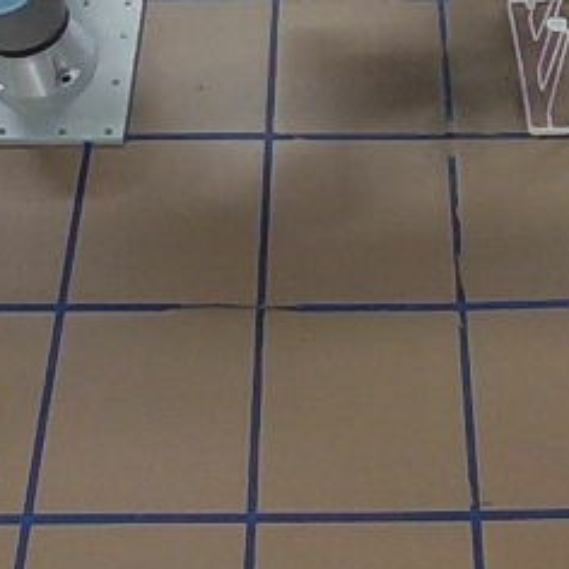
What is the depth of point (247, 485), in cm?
95.8
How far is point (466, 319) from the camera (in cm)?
105.3
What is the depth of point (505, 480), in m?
0.958
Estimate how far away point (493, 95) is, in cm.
121.1
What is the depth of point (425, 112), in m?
1.197
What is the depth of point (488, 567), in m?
0.915
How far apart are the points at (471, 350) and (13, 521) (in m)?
0.531
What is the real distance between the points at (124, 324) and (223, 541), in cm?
27.6
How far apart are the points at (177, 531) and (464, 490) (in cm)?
30.7
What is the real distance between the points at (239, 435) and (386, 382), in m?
0.175
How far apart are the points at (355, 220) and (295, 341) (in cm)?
17.3
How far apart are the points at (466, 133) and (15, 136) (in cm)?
59.7
